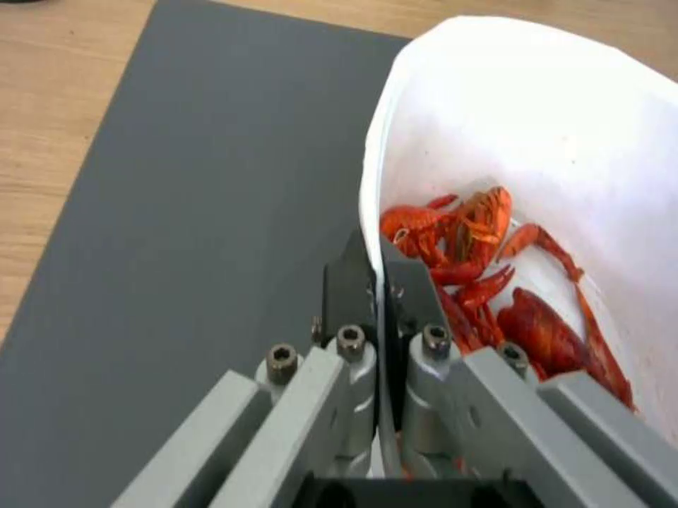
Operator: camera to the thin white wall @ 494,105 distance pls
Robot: 0.213m.
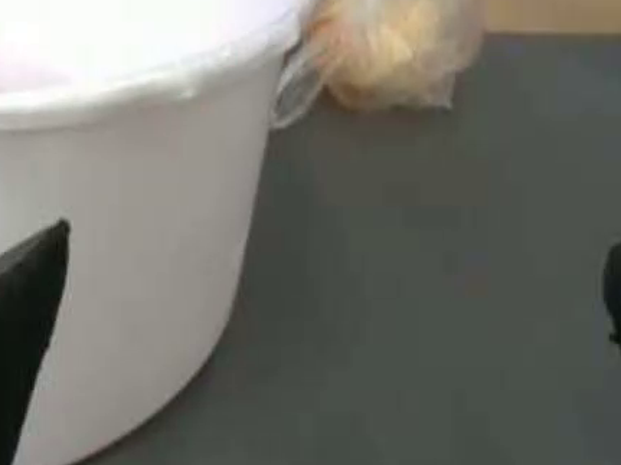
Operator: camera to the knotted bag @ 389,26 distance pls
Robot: 0.407m.
